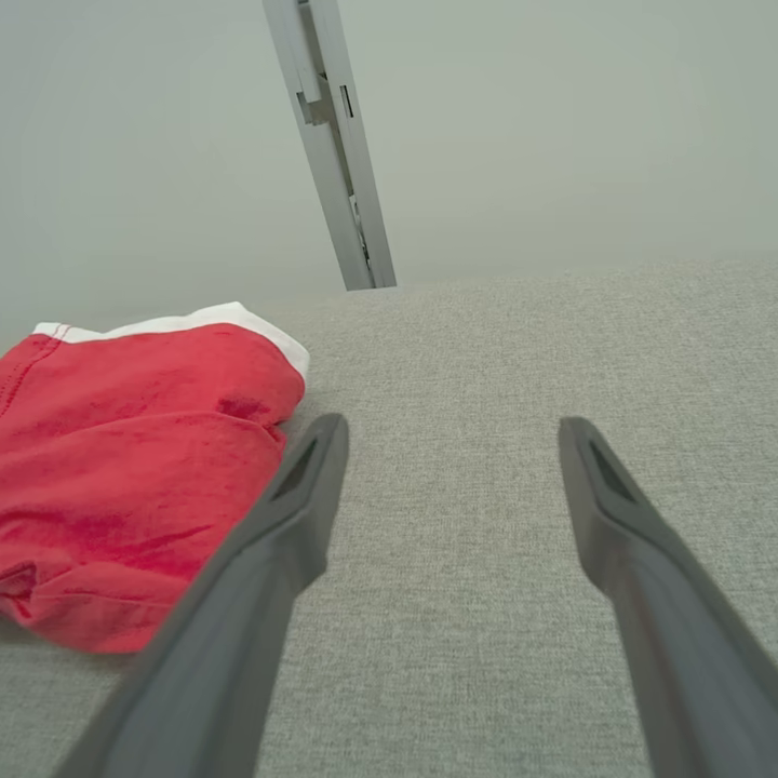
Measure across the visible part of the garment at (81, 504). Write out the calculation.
True size ≈ 15.5 cm
Edges: (15, 619), (192, 314)
Apparent size = √((192 − 15)² + (619 − 314)²) = 353 px
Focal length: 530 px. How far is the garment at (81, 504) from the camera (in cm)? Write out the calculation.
Distance from the camera = focal length × true size ÷ apparent size = 530 × 15.5 ÷ 353 = 23.3 cm
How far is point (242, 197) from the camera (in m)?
0.714
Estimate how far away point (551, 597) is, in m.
0.190
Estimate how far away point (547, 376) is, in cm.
29.3
